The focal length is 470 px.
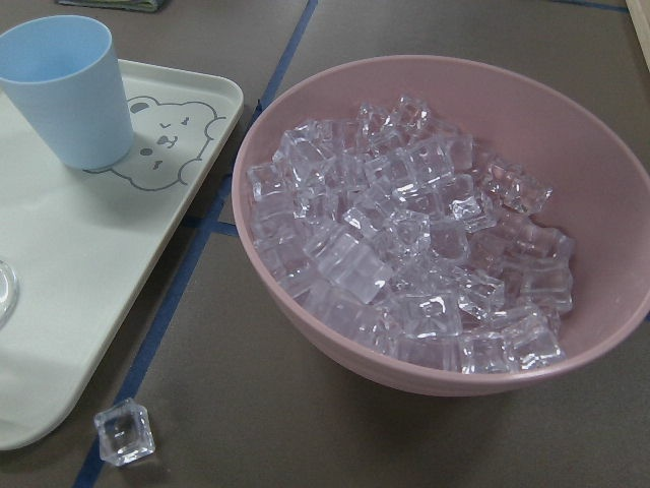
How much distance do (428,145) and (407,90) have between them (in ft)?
0.159

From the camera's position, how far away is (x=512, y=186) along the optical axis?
11.04 inches

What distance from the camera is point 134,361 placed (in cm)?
26.8

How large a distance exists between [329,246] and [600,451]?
0.178 m

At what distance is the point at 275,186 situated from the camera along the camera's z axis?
239 mm

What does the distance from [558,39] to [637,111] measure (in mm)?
118

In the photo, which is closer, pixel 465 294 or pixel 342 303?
pixel 342 303

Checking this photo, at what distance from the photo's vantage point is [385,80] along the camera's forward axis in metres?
0.287

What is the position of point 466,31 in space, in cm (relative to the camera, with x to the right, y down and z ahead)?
(14.3, -21.9, 48.0)

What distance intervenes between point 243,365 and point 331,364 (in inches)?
1.98

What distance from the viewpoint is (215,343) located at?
0.906 ft

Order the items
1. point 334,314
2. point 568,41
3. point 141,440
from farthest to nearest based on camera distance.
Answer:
1. point 568,41
2. point 141,440
3. point 334,314

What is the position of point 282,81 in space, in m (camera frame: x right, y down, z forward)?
(-0.038, -0.147, 0.422)

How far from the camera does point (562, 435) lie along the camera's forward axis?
9.83 inches

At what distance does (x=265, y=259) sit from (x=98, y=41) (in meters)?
0.223

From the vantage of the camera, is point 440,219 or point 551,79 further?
point 551,79

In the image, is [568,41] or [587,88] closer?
[587,88]

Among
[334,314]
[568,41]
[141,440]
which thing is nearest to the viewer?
[334,314]

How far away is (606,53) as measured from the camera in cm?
46.1

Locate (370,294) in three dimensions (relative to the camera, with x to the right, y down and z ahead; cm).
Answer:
(2.1, 2.2, 22.3)

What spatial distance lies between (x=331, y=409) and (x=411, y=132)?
0.169 meters

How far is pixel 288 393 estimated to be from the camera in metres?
0.259

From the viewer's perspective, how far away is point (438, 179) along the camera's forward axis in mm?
265
